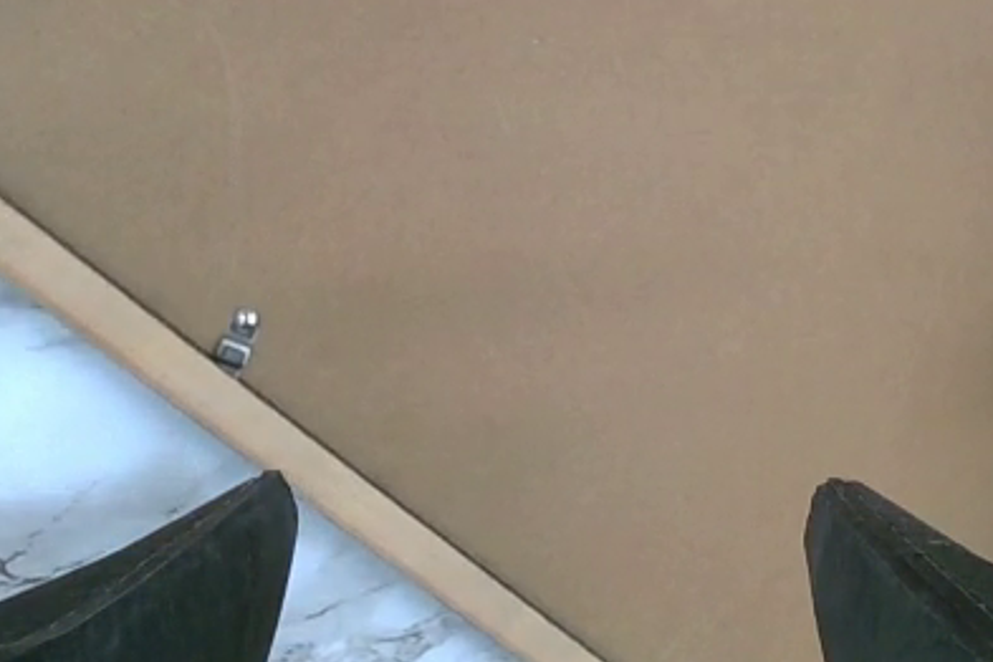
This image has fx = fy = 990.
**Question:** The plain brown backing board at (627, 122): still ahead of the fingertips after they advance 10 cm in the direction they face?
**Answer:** yes

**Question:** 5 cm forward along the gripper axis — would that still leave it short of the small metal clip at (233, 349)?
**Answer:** yes

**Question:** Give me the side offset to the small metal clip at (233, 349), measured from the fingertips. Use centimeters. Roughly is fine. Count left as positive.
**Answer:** 9

